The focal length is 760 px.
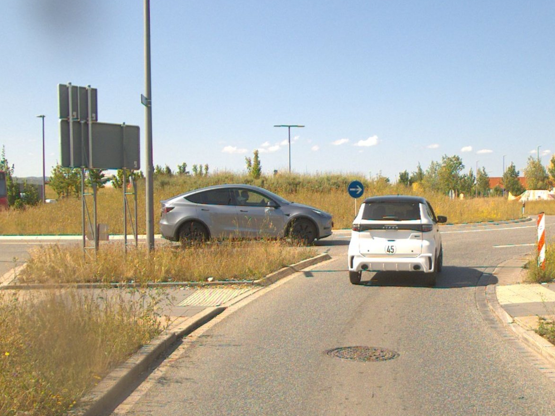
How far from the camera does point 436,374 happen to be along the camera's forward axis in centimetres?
664

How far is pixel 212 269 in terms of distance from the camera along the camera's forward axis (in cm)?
1330

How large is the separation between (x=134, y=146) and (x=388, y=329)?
9.02m

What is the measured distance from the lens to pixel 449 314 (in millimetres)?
9895

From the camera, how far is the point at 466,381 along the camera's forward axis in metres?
6.39

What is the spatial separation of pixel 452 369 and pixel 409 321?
261 cm

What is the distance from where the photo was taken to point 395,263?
12.7 meters

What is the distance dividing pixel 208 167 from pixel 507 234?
19.2 meters

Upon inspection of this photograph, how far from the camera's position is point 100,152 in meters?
15.7

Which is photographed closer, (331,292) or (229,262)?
(331,292)

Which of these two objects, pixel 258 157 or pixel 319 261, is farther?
pixel 258 157

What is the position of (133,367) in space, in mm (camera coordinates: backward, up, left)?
(-6589, -1293, 1215)

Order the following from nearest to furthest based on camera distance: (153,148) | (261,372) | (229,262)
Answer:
(261,372) → (229,262) → (153,148)

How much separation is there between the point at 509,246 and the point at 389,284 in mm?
7123

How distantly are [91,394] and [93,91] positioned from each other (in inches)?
449

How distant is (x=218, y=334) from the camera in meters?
8.65

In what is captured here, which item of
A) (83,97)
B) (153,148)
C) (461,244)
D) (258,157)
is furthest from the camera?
(258,157)

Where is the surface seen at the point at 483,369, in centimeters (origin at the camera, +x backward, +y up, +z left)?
(-675, -139, -185)

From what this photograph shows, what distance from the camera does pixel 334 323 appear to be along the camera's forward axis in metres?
9.39

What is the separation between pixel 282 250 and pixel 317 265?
1176 mm

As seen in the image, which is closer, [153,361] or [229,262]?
[153,361]

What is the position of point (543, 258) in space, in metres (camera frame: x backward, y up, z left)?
(-13.32, -0.87, -4.76)

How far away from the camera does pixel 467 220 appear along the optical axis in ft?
91.4
